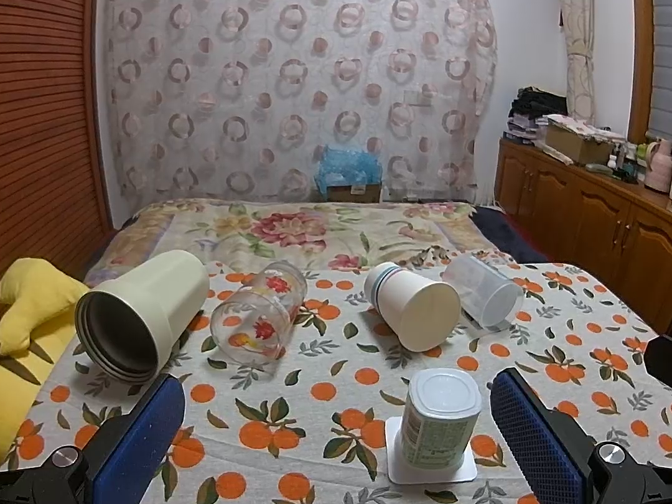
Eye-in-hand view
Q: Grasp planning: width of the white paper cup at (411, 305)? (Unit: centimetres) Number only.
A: 6.2
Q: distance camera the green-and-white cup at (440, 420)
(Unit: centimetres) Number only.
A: 20.6
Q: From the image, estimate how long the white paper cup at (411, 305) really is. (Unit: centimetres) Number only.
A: 9.9
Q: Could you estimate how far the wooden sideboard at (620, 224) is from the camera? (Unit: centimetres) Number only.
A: 128.6
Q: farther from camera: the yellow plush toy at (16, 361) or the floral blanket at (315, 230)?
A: floral blanket
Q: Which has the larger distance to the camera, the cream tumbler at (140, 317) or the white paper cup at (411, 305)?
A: white paper cup
